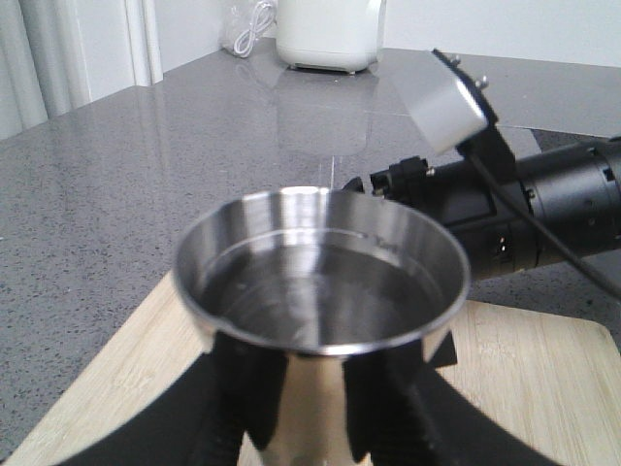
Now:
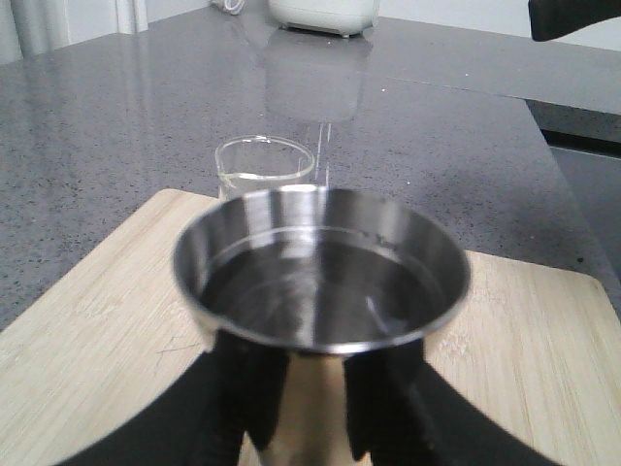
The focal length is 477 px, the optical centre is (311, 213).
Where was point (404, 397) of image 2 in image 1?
on the gripper
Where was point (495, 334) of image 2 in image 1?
[506, 390]
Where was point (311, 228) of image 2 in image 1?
moved
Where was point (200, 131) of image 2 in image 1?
[217, 185]
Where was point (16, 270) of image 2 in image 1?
[56, 342]
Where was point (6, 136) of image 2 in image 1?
[38, 203]
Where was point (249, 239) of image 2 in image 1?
moved
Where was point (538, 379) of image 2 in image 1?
[548, 435]
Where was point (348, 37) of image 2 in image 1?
[355, 73]
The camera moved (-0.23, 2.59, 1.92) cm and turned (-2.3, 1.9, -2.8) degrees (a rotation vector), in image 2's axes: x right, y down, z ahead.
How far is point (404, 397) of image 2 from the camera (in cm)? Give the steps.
Same point in image 1: it moves with the camera, so can't triangulate
Depth by eye ≈ 7.5 cm
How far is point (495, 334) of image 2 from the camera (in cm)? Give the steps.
Same point in image 1: (506, 390)
Lens distortion: small
Without the rotation = (506, 390) rotated by (2.3, -1.9, 2.8) degrees = (477, 375)
Disparity in y = 375 - 334 = 41 px
Pixels from centre = 375 - 213 = 162 px
Depth = (focal length · move down - pixels from centre · move ahead) / disparity = (477 · 2.59 - 162 · 1.92) / 41 = (1235.43 - 311.04) / 41 = 924.39 / 41 = 22.5 cm
